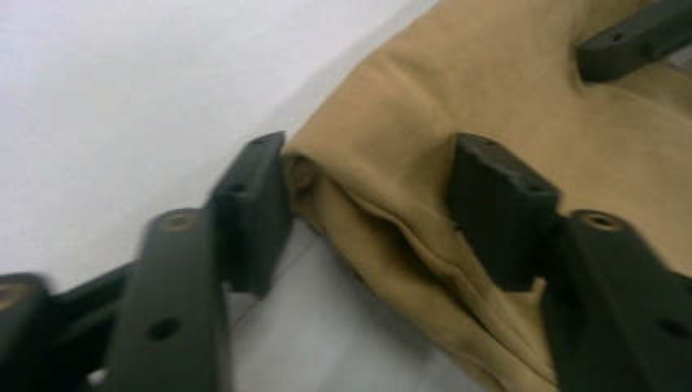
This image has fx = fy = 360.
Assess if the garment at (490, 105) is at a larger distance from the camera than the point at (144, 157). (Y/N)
Y
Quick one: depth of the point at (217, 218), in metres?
0.077 metres
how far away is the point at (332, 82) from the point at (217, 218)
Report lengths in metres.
0.073 metres
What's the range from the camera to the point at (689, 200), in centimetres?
13.9 centimetres
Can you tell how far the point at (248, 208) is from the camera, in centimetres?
7.3 centimetres
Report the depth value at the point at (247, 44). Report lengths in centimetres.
12.6 centimetres
